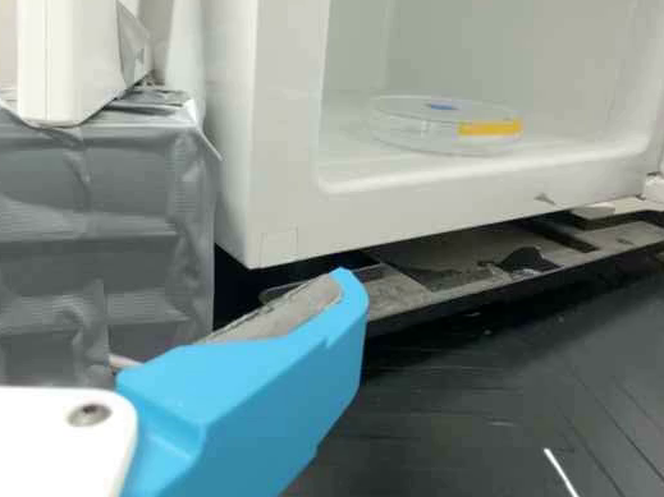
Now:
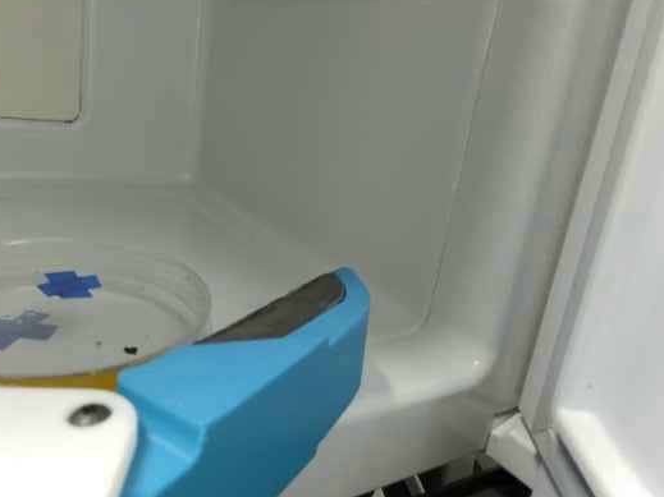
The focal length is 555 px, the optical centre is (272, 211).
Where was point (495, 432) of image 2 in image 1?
[648, 183]
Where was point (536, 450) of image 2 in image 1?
out of view
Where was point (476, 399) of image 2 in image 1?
[640, 163]
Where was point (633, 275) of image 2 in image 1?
out of view
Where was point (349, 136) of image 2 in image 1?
[540, 34]
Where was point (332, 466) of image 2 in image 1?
[578, 186]
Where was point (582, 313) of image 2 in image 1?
out of view
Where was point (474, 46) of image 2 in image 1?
out of view
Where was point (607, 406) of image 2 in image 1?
out of view
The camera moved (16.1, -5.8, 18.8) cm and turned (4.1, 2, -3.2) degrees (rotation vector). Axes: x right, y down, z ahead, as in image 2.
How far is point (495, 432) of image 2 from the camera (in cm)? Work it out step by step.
In image 1: (648, 183)
Lens distortion: small
Corrected for the turn = (648, 183) rotated by (-4.1, -2, 3.2) degrees = (620, 243)
Disparity in y = 243 - 432 = -189 px
Pixels from centre = 243 - 211 = 32 px
Depth = (focal length * move down - pixels from centre * move ahead) / disparity = (555 * (-5.8) - 32 * 18.8) / (-189) = (-3219 - 601.6) / (-189) = -3820.6 / (-189) = 20.2 cm
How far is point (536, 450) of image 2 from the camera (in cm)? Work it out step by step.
In image 1: out of view, so can't triangulate
Depth ~ 19.2 cm
